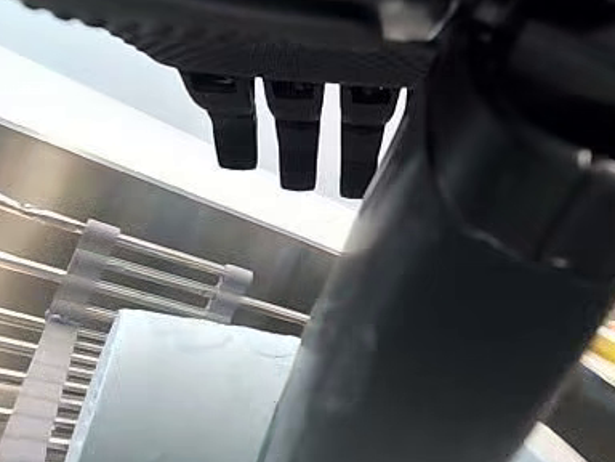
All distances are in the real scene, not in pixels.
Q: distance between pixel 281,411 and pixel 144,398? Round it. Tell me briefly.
Around 6 cm, point to point.
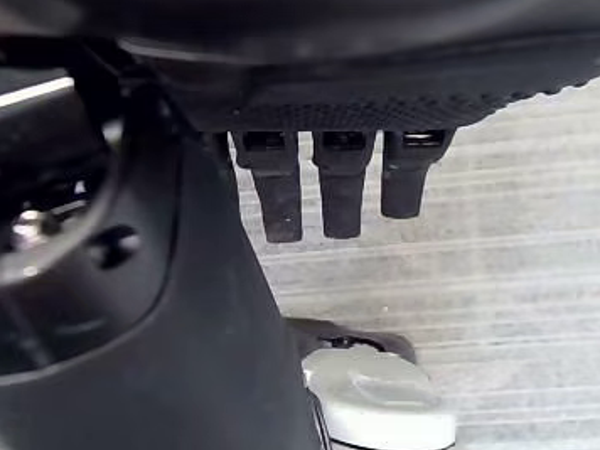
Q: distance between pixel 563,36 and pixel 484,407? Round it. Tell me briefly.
Around 63 cm, point to point.
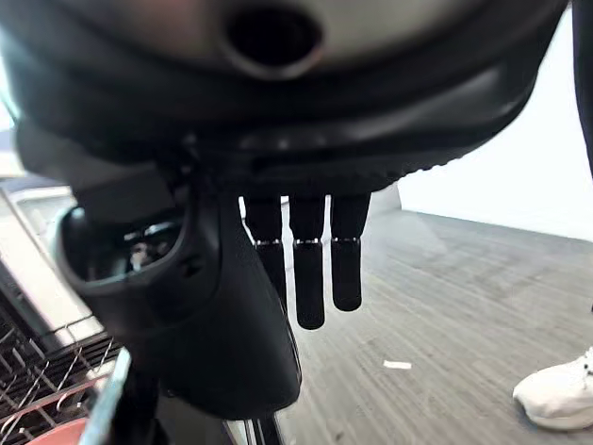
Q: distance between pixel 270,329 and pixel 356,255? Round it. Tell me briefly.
Around 8 cm, point to point.
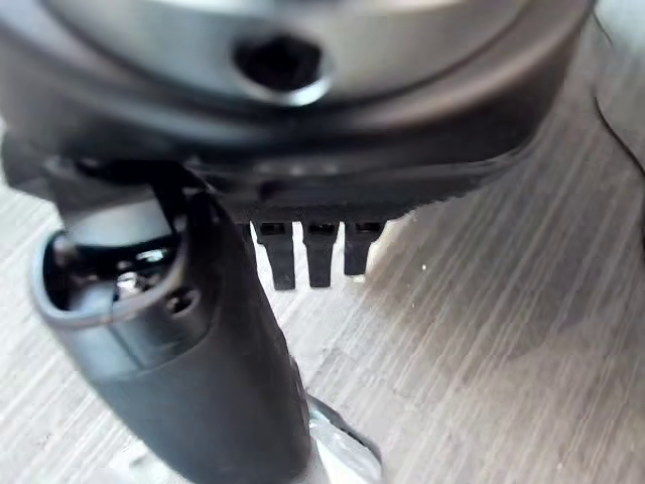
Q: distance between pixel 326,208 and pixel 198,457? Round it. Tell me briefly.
Around 8 cm, point to point.
